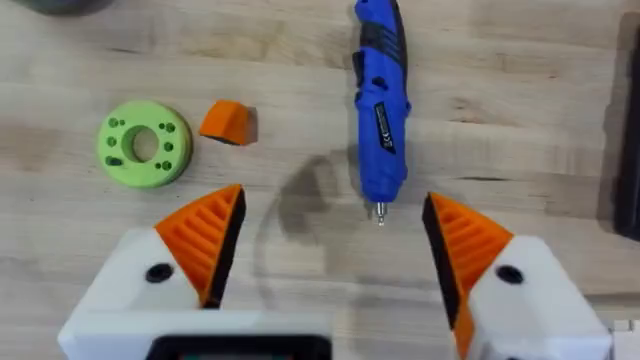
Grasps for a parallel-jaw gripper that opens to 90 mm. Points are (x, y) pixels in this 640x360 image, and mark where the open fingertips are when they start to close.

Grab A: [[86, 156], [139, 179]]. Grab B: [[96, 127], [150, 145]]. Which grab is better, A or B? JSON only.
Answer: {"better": "B", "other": "finger_hits_object"}

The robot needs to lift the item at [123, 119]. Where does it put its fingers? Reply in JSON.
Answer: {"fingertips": [[148, 143], [157, 94]]}

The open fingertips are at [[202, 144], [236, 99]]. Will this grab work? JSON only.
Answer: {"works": true}

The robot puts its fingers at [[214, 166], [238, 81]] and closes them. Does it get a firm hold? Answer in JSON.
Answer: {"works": true}

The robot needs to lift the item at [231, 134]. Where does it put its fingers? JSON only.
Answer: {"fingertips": [[199, 116], [248, 122]]}

